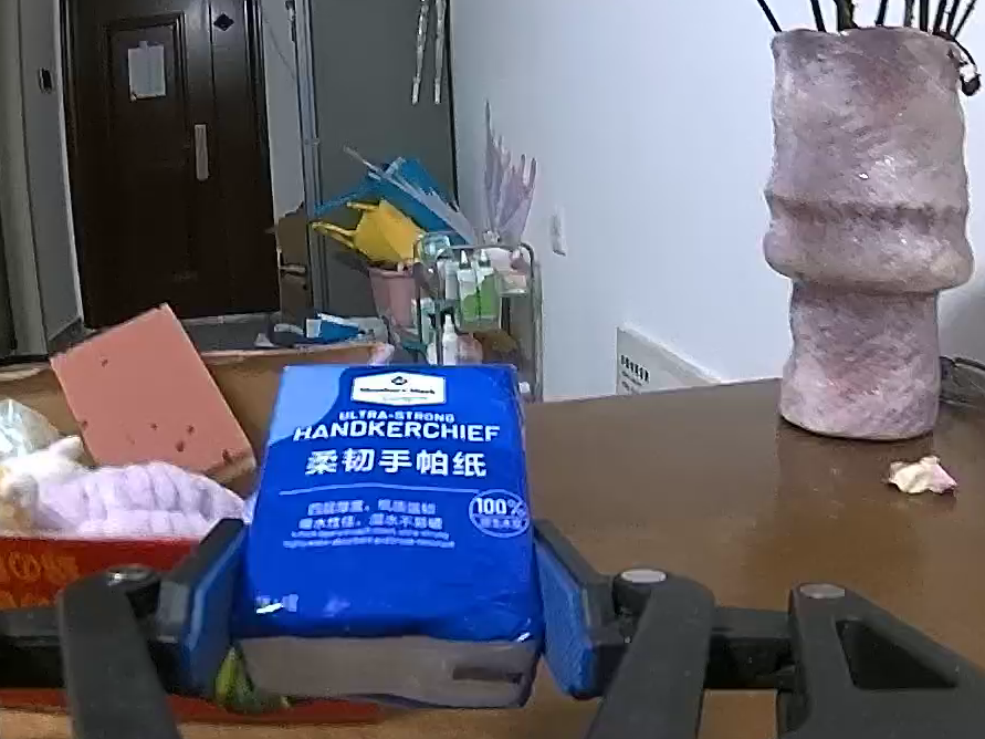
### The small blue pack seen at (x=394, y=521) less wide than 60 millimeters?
Yes

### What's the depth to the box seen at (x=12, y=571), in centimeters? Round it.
Approx. 23 centimeters

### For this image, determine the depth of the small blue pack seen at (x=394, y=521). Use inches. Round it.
Approx. 5 inches

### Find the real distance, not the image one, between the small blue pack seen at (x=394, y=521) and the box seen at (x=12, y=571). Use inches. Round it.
Approx. 6 inches

